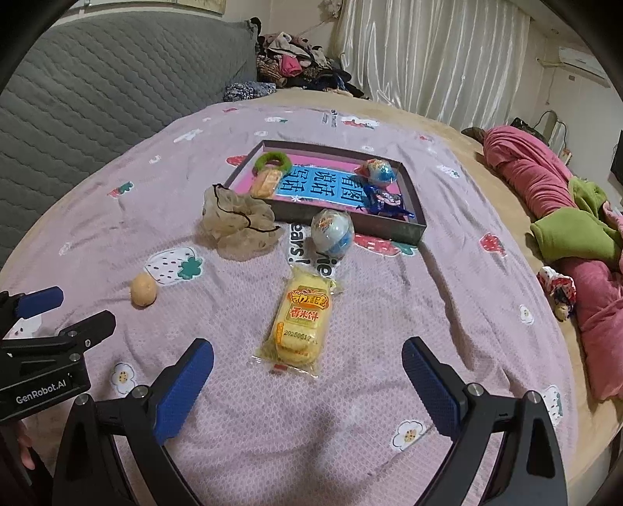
Input: Let's figure out how wide the snack located at x=302, y=321 is.
Options: 2.3 centimetres | 1.2 centimetres | 0.6 centimetres | 4.4 centimetres
Output: 4.4 centimetres
